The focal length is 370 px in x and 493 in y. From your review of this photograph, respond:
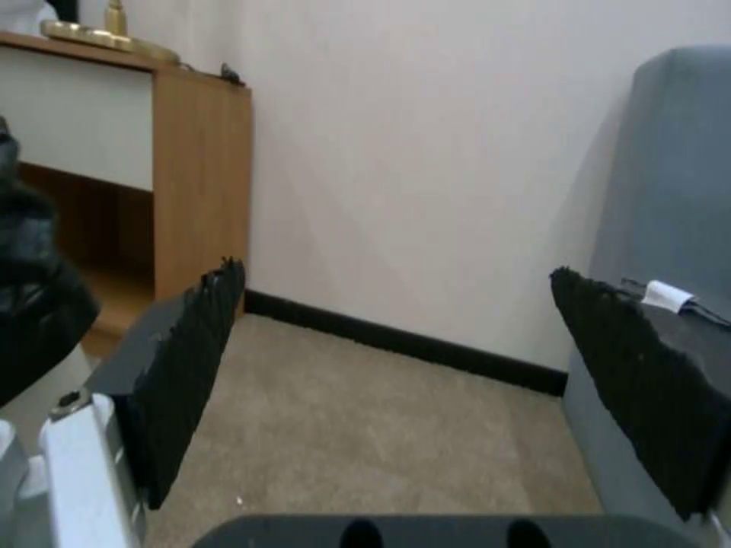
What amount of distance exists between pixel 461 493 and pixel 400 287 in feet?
1.359

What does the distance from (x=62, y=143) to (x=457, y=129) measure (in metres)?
0.777

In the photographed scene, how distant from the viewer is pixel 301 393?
0.762 meters

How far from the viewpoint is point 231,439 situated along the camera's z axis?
626 mm

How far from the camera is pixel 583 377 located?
0.768m

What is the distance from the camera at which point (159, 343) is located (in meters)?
0.083

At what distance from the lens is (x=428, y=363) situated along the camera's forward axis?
932 millimetres

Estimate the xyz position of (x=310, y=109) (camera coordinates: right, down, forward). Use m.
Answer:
(-0.140, -0.305, 0.909)

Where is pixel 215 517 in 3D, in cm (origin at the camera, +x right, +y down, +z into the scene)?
(-20.6, 24.6, 50.1)

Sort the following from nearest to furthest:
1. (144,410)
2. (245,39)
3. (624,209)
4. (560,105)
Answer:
(144,410) < (624,209) < (560,105) < (245,39)

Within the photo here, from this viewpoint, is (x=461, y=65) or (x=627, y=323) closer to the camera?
(x=627, y=323)

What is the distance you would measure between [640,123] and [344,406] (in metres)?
0.694

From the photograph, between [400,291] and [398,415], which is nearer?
[398,415]

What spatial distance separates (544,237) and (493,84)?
0.931 feet

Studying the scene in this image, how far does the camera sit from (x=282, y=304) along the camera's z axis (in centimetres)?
99.1

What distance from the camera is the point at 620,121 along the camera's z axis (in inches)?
30.82

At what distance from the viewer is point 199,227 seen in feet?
2.541

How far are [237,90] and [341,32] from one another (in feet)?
0.859

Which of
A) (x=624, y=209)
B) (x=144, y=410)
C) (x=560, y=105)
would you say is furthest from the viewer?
(x=560, y=105)

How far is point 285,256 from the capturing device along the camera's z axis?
0.977m

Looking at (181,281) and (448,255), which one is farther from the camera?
(448,255)

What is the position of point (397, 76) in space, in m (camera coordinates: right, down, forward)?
(0.069, -0.345, 0.859)

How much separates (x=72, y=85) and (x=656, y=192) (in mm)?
1026
